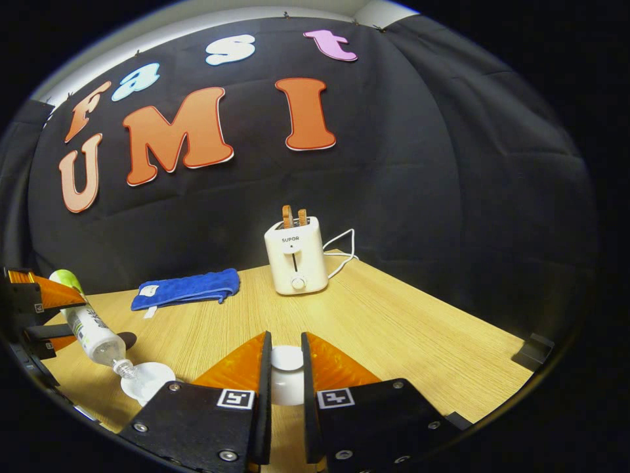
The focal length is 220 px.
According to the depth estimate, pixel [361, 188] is 67.5 cm from the camera.
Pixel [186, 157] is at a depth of 50.0 cm.
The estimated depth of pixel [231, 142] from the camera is 53.1 cm.
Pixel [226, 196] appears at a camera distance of 57.2 cm.
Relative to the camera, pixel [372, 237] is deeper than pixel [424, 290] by 10.3 cm.
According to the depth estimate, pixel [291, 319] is 35.1 cm from the camera.
